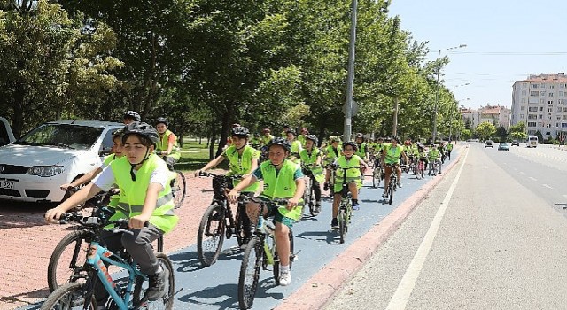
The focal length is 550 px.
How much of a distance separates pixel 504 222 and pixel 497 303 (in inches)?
260

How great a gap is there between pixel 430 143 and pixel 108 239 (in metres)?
27.6

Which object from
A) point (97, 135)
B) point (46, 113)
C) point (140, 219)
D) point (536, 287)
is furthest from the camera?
point (46, 113)

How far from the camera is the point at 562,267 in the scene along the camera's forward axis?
25.4ft

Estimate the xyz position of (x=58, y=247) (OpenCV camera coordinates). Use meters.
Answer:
(-1.95, 0.80, 4.77)

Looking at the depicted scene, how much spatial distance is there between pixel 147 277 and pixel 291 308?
1.64 m

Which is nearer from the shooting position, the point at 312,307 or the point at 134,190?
the point at 134,190

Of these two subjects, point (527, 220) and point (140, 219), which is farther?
point (527, 220)

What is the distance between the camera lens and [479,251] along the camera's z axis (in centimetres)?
877

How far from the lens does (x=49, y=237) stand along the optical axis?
7.76 m

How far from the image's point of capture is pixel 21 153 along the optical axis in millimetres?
9664

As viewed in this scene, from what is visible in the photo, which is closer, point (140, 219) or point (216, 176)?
point (140, 219)

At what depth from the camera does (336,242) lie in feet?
29.0

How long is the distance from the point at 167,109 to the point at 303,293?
29306mm

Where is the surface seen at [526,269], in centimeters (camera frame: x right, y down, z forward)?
(333, 157, 752)

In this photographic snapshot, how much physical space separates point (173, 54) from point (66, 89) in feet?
26.2

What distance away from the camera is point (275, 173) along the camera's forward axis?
19.7 feet

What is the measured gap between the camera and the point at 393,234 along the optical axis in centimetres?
1023

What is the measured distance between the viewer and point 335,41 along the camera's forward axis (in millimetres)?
28734

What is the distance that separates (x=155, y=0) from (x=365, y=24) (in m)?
18.0

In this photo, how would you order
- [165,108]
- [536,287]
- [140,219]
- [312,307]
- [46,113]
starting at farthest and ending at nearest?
[165,108] > [46,113] > [536,287] > [312,307] > [140,219]

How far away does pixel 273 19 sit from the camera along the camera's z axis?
21234mm

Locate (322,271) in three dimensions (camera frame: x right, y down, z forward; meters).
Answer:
(0.48, 1.42, 6.68)
